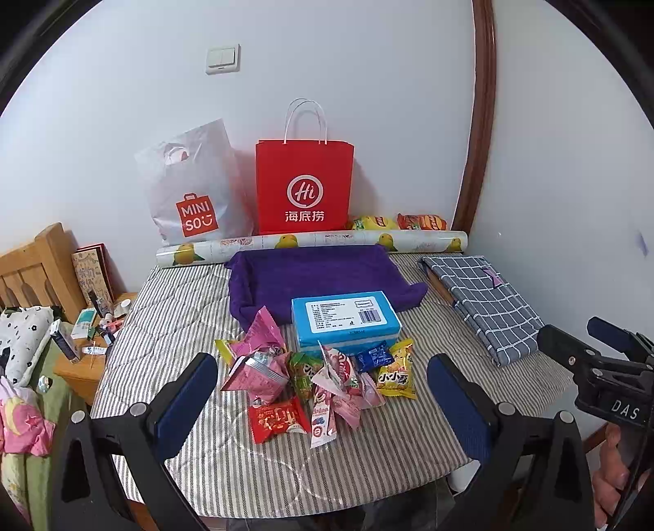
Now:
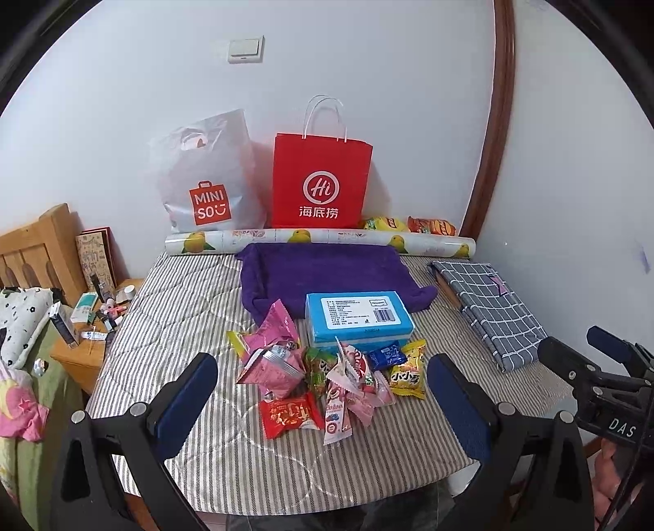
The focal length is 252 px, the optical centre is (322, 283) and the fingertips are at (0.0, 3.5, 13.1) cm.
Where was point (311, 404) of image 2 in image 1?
[298, 408]
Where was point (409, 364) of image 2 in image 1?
[396, 364]
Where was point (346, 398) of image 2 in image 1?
[332, 401]
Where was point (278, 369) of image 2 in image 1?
[261, 375]
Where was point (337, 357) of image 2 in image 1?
[322, 361]
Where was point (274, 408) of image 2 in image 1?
[261, 413]
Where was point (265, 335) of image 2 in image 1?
[250, 342]
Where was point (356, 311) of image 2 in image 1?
[341, 313]
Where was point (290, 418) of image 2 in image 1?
[276, 423]
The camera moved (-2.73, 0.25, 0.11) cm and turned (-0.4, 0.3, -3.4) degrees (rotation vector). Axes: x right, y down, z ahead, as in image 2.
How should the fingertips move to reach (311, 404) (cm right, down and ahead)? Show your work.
Same point in image 1: (298, 408)
Lens distortion: too large to triangulate
Depth by eye ≈ 28.6 cm
Right of the camera ≈ -1.3 cm
Down from the camera ≈ 15.0 cm
Offset = (right, down, depth) - fingertips = (-1.3, 15.0, 28.6) - (0.0, 3.5, 13.1) = (-1.3, 11.5, 15.5) cm
Between the fingers? no
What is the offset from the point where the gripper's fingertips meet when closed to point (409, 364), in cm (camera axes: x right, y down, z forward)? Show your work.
Same point in image 1: (396, 364)
Lens distortion: too large to triangulate
Depth by eye ≈ 32.2 cm
Right of the camera ≈ 12.0 cm
Down from the camera ≈ 11.2 cm
Offset = (right, down, depth) - fingertips = (12.0, 11.2, 32.2) - (0.0, 3.5, 13.1) = (12.0, 7.7, 19.1) cm
Between the fingers? no
